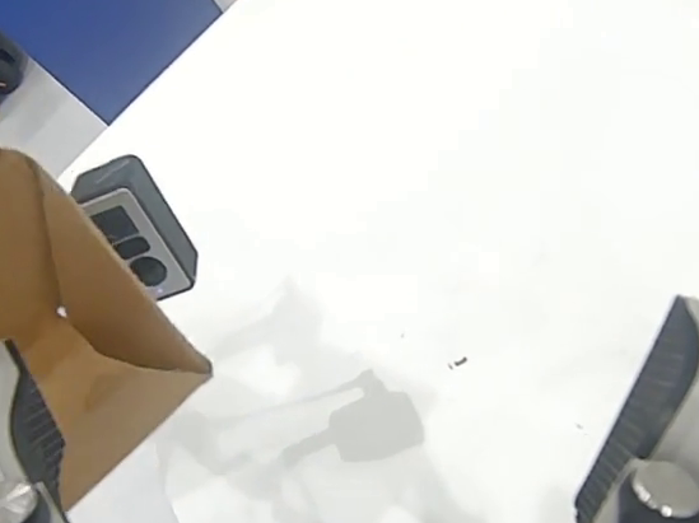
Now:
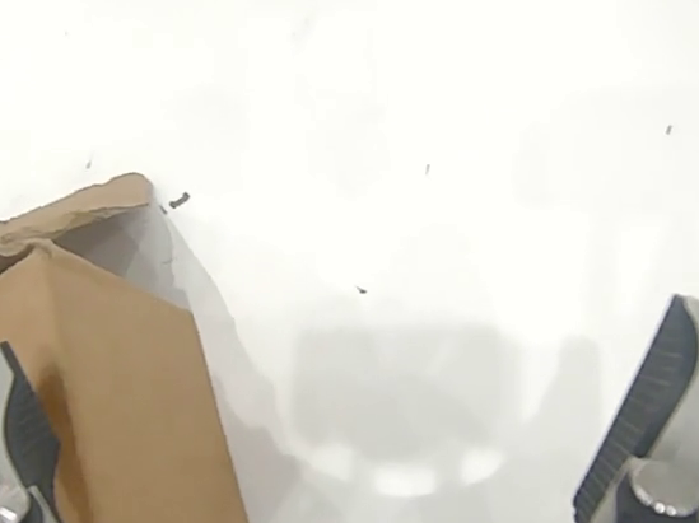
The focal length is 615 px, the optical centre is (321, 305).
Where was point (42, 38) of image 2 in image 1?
[363, 255]
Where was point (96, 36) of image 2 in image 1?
[398, 256]
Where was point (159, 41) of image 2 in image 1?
[440, 262]
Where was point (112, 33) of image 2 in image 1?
[409, 255]
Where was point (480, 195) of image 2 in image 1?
hidden
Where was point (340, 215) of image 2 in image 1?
[561, 379]
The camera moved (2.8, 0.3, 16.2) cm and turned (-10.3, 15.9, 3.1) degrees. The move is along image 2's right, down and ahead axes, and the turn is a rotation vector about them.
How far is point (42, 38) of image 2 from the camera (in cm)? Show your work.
Same point in image 1: (363, 255)
Lens distortion: too large to triangulate
Estimated depth ≈ 25.6 cm
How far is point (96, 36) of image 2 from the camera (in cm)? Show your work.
Same point in image 1: (398, 256)
Lens distortion: too large to triangulate
Estimated depth ≈ 25.1 cm
